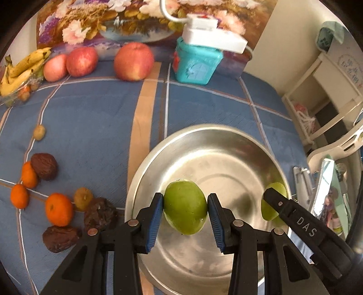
**Question:** How far is point (120, 150) from me, looking through this camera?
[a] 4.0 centimetres
[b] 16.3 centimetres
[c] 6.4 centimetres
[d] 10.2 centimetres
**Answer:** [b] 16.3 centimetres

**Question:** camera to the blue checked cloth at pixel (91, 113) distance pls
[a] 16.9 centimetres
[b] 8.5 centimetres
[c] 33.6 centimetres
[d] 4.3 centimetres
**Answer:** [a] 16.9 centimetres

**Question:** If I'm looking through this camera, how far away is point (284, 146)?
[a] 11.9 centimetres
[b] 5.4 centimetres
[c] 56.5 centimetres
[d] 25.9 centimetres
**Answer:** [d] 25.9 centimetres

**Question:** depth of the steel bowl at pixel (204, 140)
[a] 18.1 centimetres
[b] 26.8 centimetres
**Answer:** [a] 18.1 centimetres

**Question:** Is the teal box at pixel (195, 66) located more distant from the camera compared to the green fruit at pixel (185, 207)?
[a] No
[b] Yes
**Answer:** [b] Yes

**Question:** Estimate how far from the lens point (86, 153) is.
[a] 28.5 centimetres
[b] 15.0 centimetres
[c] 54.2 centimetres
[d] 7.9 centimetres
**Answer:** [b] 15.0 centimetres

**Question:** Point (233, 212) — depth?
[a] 10.6 centimetres
[b] 17.3 centimetres
**Answer:** [b] 17.3 centimetres

**Question:** Given point (238, 80) and point (159, 217), return the one closer to the camera.
[a] point (159, 217)
[b] point (238, 80)
**Answer:** [a] point (159, 217)

